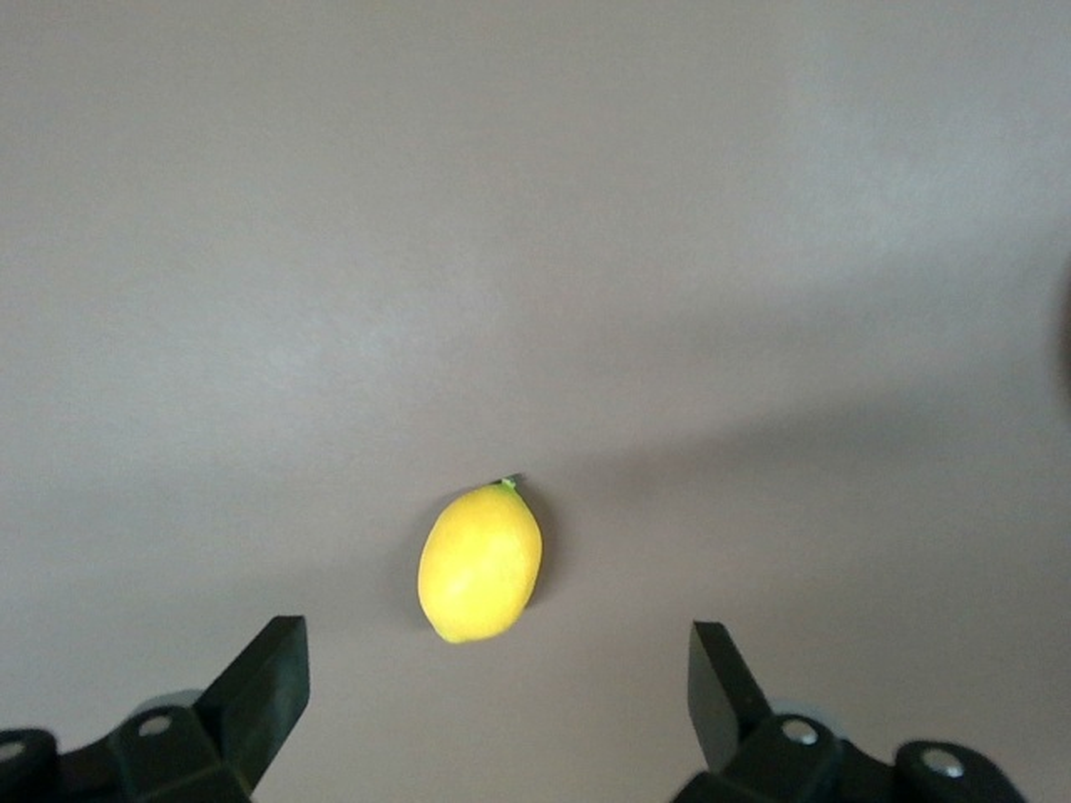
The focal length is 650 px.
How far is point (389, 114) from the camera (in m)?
0.345
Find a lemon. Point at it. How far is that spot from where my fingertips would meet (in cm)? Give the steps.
Where the fingertips would meet: at (500, 653), depth: about 16.4 cm
Lemon: at (481, 556), depth: about 32.5 cm
Forward = object depth - fingertip depth = 32.5 - 16.4 = 16.1 cm
Right of the fingertips: about -2.0 cm
Down from the fingertips: about 1.2 cm
Distance = sqrt(forward^2 + right^2 + down^2) = sqrt(16.1^2 + (-2.0)^2 + 1.2^2) = 16.3 cm
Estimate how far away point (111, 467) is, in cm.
36.7
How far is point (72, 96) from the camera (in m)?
0.346
